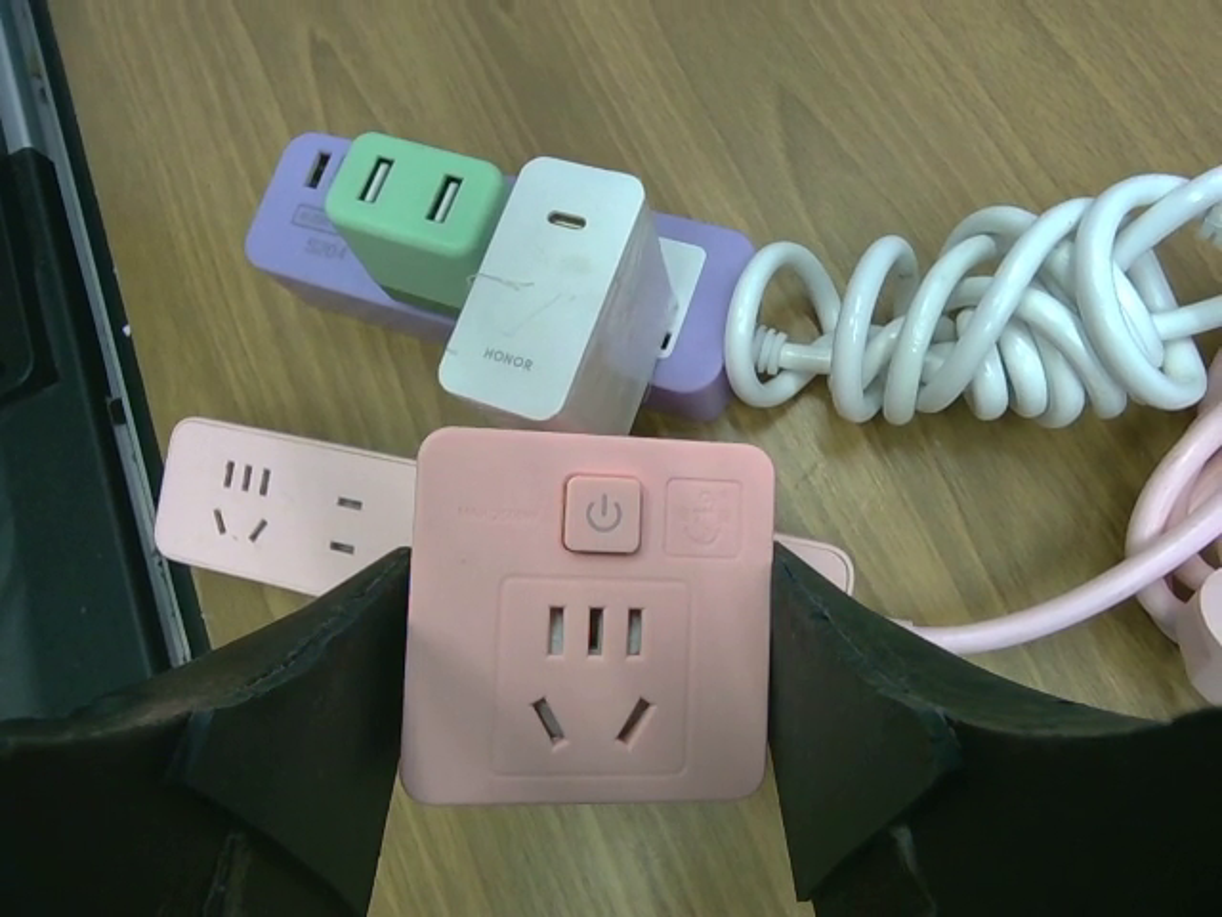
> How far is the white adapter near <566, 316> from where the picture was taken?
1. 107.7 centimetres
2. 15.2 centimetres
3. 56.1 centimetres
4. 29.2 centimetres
2.
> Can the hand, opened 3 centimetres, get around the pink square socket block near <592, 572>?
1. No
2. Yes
1.
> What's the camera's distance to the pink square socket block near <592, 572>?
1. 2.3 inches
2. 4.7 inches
2.
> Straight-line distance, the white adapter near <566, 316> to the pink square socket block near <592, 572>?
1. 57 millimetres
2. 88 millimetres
1.
